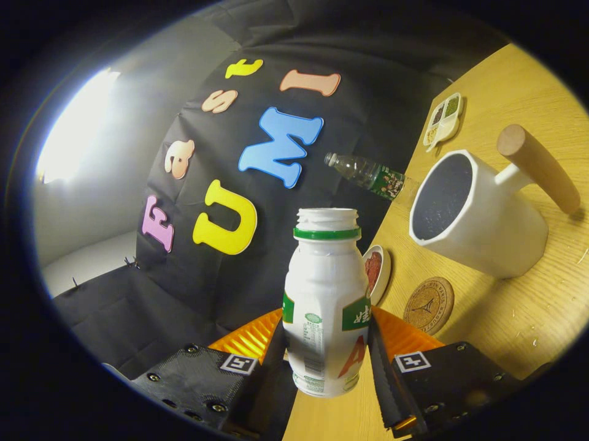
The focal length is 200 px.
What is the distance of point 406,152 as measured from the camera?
2.093ft

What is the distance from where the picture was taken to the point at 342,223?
0.320ft

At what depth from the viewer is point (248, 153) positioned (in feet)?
2.558

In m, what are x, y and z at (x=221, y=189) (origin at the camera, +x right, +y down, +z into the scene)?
(-0.319, -0.152, 0.819)

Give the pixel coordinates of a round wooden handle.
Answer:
(541,168)

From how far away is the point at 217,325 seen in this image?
0.850 metres

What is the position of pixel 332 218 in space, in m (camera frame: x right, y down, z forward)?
(0.018, -0.001, 0.097)

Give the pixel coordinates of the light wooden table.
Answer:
[520, 318]

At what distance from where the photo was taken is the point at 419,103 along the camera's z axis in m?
0.591

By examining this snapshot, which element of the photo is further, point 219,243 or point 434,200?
point 219,243

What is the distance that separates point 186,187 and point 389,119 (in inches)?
37.63

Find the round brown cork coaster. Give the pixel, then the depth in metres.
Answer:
(429, 304), 0.170 metres

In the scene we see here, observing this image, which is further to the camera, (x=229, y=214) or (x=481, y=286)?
(x=229, y=214)

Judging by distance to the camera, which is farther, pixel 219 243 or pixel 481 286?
pixel 219 243

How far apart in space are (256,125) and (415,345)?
0.907m

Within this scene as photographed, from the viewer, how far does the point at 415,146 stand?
0.620 metres

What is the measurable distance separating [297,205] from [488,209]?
0.692 meters

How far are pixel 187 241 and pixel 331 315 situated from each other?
966mm

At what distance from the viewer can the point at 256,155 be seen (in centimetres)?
77.2

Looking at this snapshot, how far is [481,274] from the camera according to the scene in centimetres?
11.7
